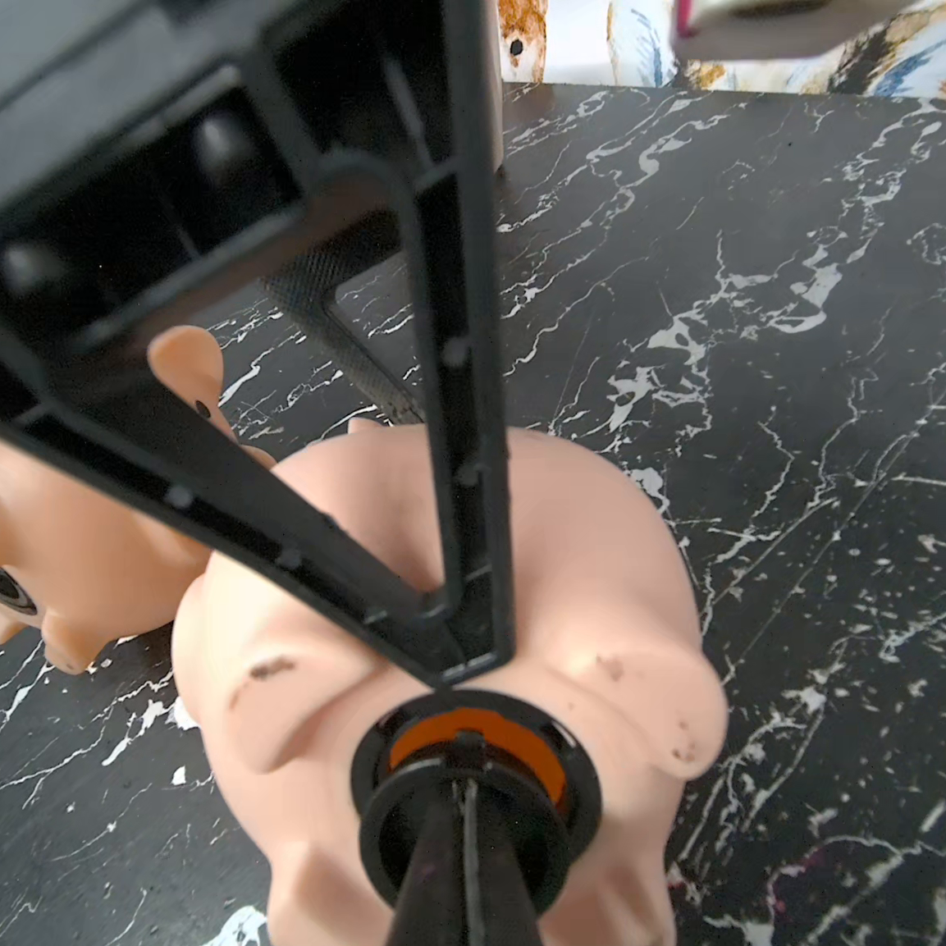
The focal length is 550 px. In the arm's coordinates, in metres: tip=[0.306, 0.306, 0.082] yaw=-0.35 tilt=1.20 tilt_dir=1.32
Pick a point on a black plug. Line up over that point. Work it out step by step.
Black plug: pixel (374, 810)
Spot straight below the gripper: (472, 813)
Gap right in the image ~ -0.012 m
Gap up in the image ~ -0.003 m
Image right, in the arm's axes = (cos(yaw), sin(yaw)) = (cos(-0.35), sin(-0.35)) = (0.939, -0.343)
Image up, in the arm's axes = (-sin(yaw), cos(yaw)) = (0.343, 0.939)
Move = gap right * image right + gap up * image up = -0.012 * (0.939, -0.343) + (-0.003) * (0.343, 0.939) = (-0.012, 0.001) m
Goal = tip + move = (0.306, 0.306) + (-0.012, 0.001) = (0.294, 0.307) m
Length of the move = sqrt((-0.012)**2 + 0.001**2) = 0.012 m
Already lined up (within 0.02 m)? 0.012 < 0.02, so yes
